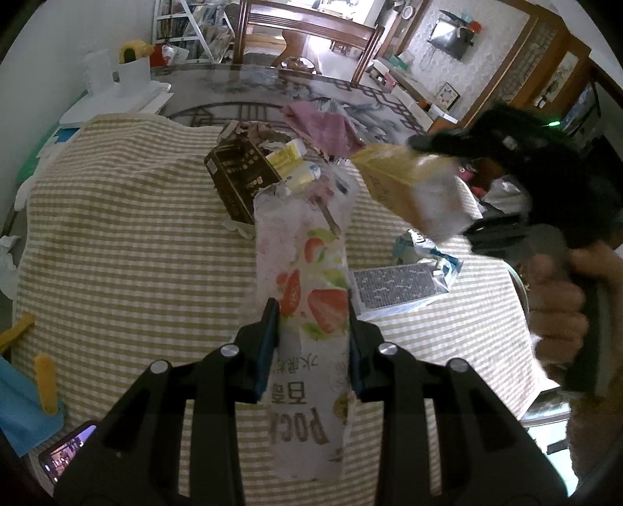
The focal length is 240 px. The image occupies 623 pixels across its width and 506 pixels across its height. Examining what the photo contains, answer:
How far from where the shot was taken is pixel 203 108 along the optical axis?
0.34 metres

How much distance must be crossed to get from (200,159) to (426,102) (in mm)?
2834

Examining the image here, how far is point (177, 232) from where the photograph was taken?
0.21m

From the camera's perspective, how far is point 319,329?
0.338 feet

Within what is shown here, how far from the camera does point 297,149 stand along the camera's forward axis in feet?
0.86

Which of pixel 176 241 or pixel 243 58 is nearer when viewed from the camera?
pixel 176 241

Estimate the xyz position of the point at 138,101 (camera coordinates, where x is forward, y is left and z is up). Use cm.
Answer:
(25.7, 27.4, 22.7)

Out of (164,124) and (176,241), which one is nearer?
(176,241)

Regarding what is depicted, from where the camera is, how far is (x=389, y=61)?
2823 millimetres

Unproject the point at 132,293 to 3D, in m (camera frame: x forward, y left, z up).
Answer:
(0.172, 0.162, -0.045)

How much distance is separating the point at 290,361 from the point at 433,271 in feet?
0.58

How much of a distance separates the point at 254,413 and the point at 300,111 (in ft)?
1.03

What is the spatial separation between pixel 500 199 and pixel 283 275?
0.93 meters

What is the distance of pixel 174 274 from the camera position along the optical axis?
0.638 ft

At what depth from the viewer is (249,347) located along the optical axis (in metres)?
0.08

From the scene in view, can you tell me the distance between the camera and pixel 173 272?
19.5 centimetres

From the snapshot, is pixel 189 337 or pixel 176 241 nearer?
pixel 189 337

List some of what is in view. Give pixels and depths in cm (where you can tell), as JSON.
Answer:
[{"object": "wooden chair", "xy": [312, 27]}, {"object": "wall television", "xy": [451, 34]}, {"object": "checked tablecloth", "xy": [115, 253], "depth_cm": 18.2}]
